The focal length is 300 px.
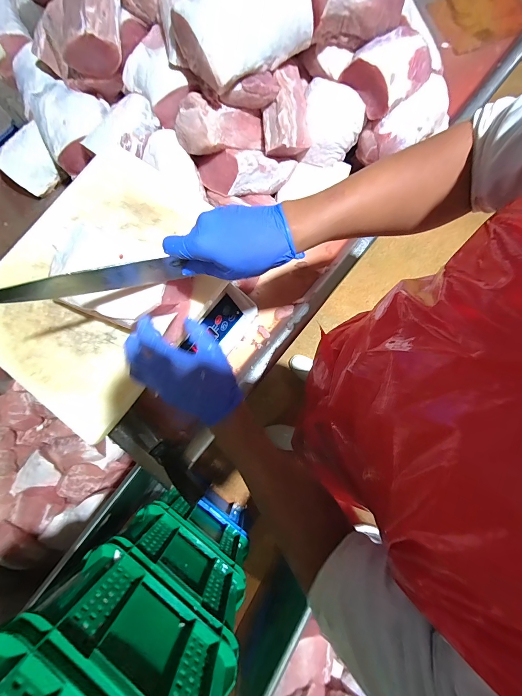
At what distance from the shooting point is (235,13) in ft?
1.539

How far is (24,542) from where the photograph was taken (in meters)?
0.866

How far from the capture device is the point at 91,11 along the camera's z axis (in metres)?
0.502

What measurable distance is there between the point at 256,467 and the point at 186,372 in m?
0.148

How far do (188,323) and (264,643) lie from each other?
51.27 inches

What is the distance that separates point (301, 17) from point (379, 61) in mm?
147

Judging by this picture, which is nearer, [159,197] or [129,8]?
[159,197]

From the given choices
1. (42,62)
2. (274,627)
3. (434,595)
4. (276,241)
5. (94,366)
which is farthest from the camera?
(274,627)

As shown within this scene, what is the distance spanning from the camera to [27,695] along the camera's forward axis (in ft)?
1.114

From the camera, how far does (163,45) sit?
1.793ft

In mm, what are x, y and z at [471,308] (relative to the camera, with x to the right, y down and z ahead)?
(135, -25, 196)

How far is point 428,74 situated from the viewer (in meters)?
0.568

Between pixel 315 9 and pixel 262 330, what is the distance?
53.4cm

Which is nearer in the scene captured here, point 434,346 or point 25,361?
point 434,346

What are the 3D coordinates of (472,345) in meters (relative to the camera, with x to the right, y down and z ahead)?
(0.127, -0.001, 0.182)

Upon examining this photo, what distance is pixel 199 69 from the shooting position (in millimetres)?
494

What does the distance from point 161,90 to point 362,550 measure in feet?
2.481

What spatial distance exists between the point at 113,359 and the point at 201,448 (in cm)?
23.6

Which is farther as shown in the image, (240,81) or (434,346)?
(240,81)

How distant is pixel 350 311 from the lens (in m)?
1.525

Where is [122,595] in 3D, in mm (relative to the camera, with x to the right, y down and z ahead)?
(-247, 440, 542)

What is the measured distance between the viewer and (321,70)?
584 mm

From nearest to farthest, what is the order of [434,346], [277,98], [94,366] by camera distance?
[434,346]
[94,366]
[277,98]
